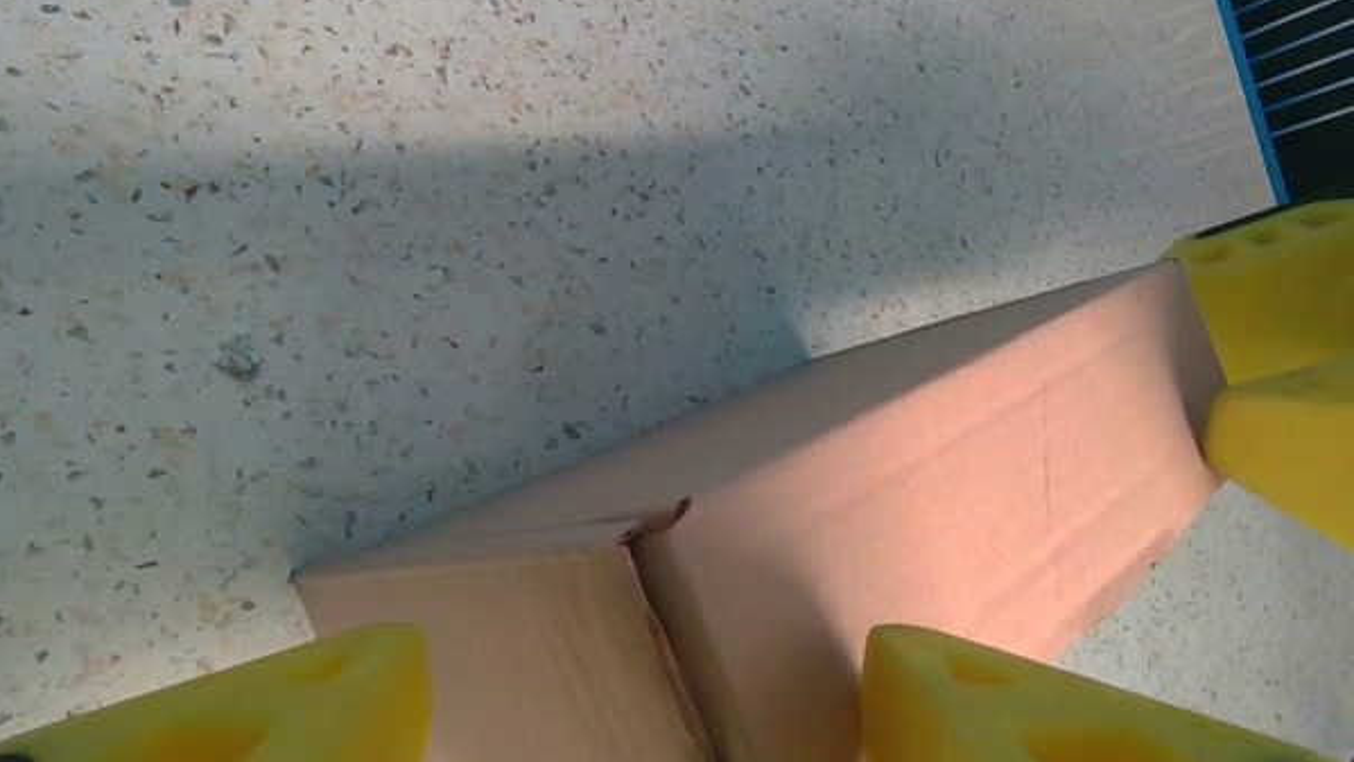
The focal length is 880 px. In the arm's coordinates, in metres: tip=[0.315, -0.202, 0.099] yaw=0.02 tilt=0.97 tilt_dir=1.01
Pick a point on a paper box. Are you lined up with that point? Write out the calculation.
Paper box: pixel (647, 620)
Spot straight below the gripper: (642, 670)
Gap right in the image ≈ -0.003 m
Gap up in the image ≈ 0.005 m
Image right, in the arm's axes = (cos(yaw), sin(yaw)) = (cos(0.02), sin(0.02)) = (1.000, 0.020)
Image up, in the arm's axes = (-sin(yaw), cos(yaw)) = (-0.020, 1.000)
Move = gap right × image right + gap up × image up = -0.003 × (1.000, 0.020) + 0.005 × (-0.020, 1.000) = (-0.003, 0.005) m
Goal = tip + move = (0.315, -0.202) + (-0.003, 0.005) = (0.312, -0.197) m
Length of the move = √((-0.003)² + 0.005²) = 0.006 m
Lined up (within 0.02 m)? 0.006 < 0.02, so yes
